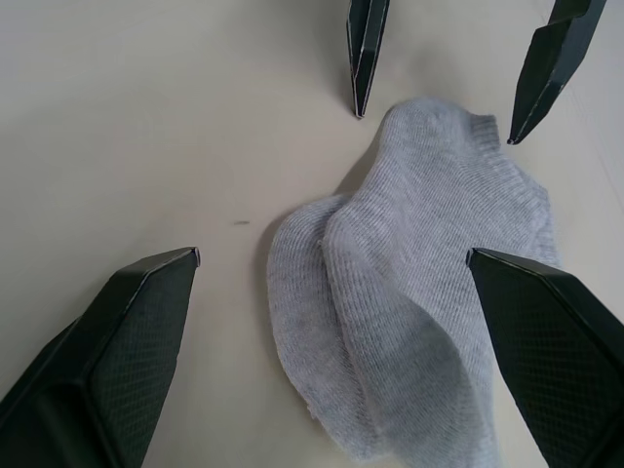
**Question:** Estimate the camera's range to the spot at pixel (485, 279).
**Answer:** around 9.4 centimetres

**Question:** The spot at pixel (245, 372) and the spot at pixel (343, 111): which of them is farther from the lens?
**Answer:** the spot at pixel (343, 111)

**Question:** Of the two, the spot at pixel (361, 378) and the spot at pixel (389, 216), which one is farther back?
**Answer:** the spot at pixel (389, 216)

**Question:** Which is the more faraway one, the spot at pixel (276, 322) or the spot at pixel (398, 68)?
**Answer:** the spot at pixel (398, 68)

**Question:** What's the 3D distance the spot at pixel (398, 68) to the spot at pixel (245, 372)?
**Answer:** around 15.7 centimetres

